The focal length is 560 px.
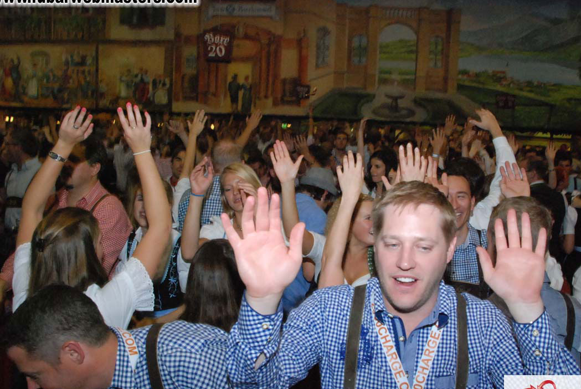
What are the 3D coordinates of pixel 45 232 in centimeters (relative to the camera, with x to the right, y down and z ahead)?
(-105, 16, 243)

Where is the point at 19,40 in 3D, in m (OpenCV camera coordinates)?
(-9.59, -5.45, 20.24)

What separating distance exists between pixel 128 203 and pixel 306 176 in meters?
1.55

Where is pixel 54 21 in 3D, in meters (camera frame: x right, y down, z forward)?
(-8.25, -6.04, 19.90)

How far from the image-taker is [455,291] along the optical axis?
1923 millimetres

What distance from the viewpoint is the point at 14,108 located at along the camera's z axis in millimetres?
20469

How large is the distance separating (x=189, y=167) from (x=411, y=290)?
3272 mm

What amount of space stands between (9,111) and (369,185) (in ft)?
59.1

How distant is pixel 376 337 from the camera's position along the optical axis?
183cm

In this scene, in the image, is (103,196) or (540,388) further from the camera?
(103,196)

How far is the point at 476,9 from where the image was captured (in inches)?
683

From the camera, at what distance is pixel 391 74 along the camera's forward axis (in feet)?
58.7

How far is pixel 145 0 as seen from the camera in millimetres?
8777

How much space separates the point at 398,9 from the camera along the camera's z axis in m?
17.8

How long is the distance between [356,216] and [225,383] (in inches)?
55.3

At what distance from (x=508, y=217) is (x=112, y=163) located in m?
7.47

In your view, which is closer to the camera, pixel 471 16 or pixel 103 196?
pixel 103 196

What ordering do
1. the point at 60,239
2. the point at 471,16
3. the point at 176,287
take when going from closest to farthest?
the point at 60,239
the point at 176,287
the point at 471,16

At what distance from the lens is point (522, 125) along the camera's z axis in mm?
17192

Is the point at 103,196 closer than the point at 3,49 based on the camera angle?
Yes

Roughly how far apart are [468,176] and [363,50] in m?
14.3

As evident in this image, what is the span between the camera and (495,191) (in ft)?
13.9

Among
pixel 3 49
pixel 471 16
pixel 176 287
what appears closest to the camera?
pixel 176 287
